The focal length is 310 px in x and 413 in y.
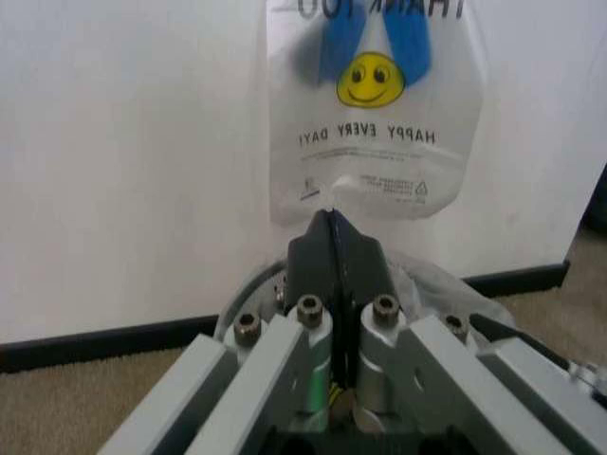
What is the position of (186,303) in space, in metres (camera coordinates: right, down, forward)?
(-0.213, 0.100, 0.566)

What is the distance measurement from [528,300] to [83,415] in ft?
2.942

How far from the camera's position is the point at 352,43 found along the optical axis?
1.375 ft

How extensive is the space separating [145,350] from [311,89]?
0.470 meters

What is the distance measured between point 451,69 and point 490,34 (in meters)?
0.103

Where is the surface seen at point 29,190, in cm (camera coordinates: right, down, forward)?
(-39.3, -4.5, 44.0)

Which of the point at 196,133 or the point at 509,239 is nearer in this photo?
the point at 196,133

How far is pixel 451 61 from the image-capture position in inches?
16.27

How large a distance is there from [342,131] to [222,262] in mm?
265

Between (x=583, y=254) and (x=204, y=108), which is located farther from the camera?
(x=583, y=254)

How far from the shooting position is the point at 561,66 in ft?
1.628

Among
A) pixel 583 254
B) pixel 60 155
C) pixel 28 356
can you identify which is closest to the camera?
pixel 60 155

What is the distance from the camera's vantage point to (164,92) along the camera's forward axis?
1.369ft

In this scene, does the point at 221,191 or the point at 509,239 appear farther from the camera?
the point at 509,239

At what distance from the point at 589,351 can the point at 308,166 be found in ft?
2.031

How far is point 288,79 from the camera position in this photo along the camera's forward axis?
0.409 metres

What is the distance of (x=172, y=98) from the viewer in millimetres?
422

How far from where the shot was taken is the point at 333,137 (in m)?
0.476

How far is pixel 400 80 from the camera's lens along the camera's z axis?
0.446m

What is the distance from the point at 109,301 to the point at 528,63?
2.494 feet

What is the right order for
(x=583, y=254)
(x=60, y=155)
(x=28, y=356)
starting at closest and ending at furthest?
(x=60, y=155) < (x=28, y=356) < (x=583, y=254)

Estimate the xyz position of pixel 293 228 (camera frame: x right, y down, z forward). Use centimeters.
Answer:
(-1.4, -0.3, 53.1)

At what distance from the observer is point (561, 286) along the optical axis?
0.717 m
